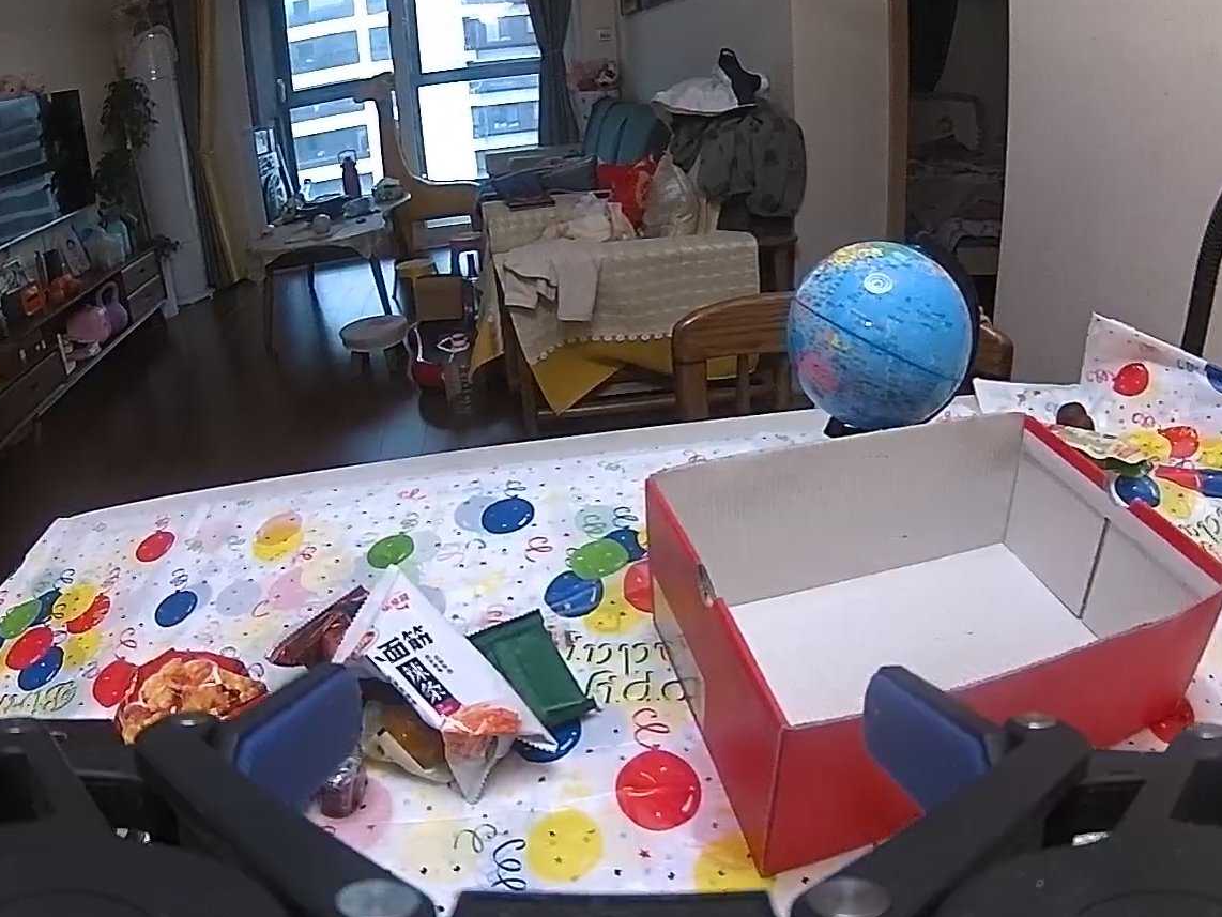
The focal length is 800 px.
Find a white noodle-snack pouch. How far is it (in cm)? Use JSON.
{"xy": [405, 638], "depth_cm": 41.8}
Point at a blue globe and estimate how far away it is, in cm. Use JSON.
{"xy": [880, 324], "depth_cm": 50.9}
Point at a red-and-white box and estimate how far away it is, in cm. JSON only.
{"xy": [975, 556], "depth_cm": 55.2}
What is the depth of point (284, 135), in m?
4.404
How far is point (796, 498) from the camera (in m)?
0.502
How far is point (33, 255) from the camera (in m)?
2.988
